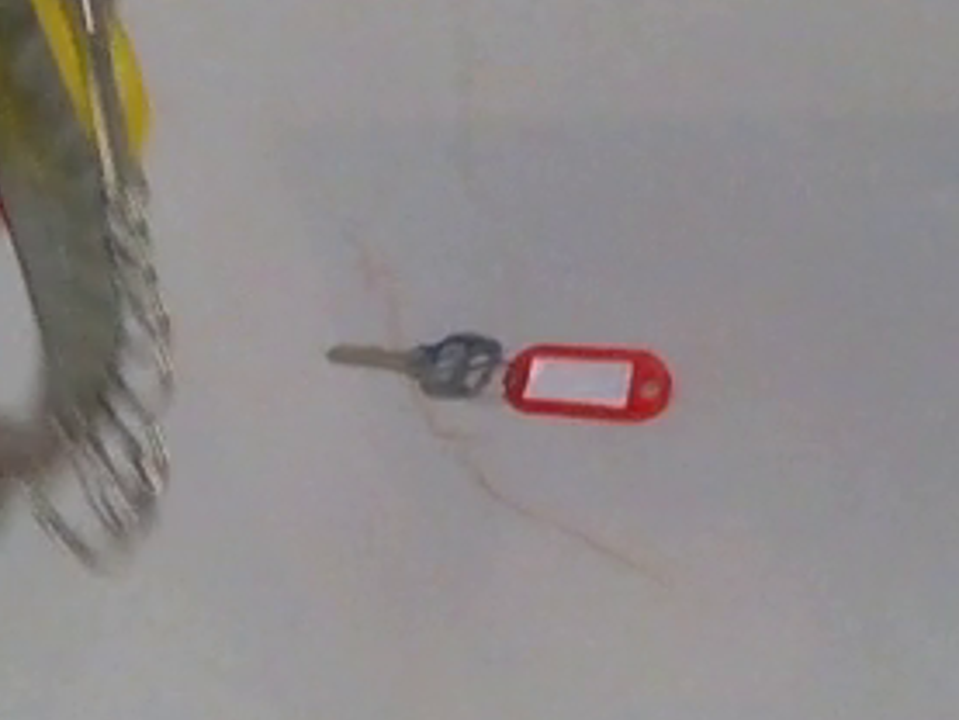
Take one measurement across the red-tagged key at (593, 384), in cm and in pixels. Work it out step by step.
Physical size ≈ 4.7 cm
Endpoints: (503, 384), (669, 384)
Apparent size = 669 − 503 = 166 px
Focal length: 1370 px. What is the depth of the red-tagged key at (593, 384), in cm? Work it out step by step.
Distance = focal length × physical size / apparent size = 1370 × 4.7 / 166 = 38.8 cm
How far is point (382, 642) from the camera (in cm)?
33.2
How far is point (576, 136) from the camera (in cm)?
47.4
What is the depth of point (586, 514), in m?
0.352
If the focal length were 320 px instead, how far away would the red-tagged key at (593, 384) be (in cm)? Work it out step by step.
Distance = focal length × physical size / apparent size = 320 × 4.7 / 166 = 9.1 cm
